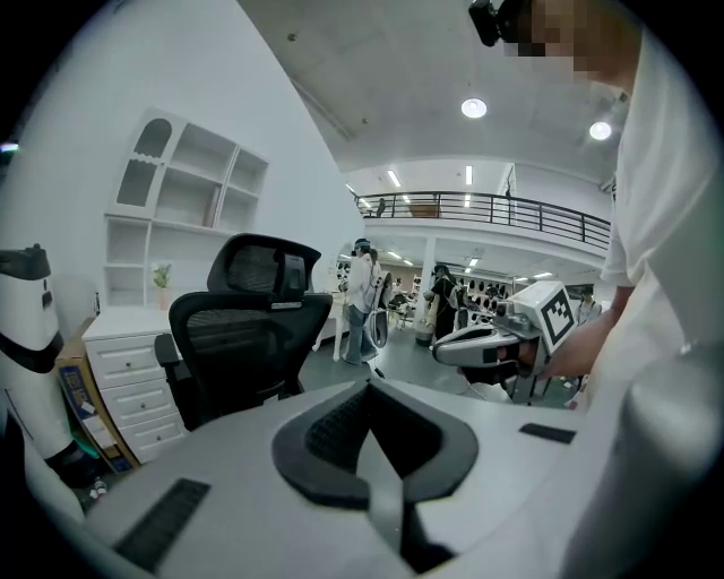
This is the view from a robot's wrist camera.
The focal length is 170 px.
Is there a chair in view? Yes.
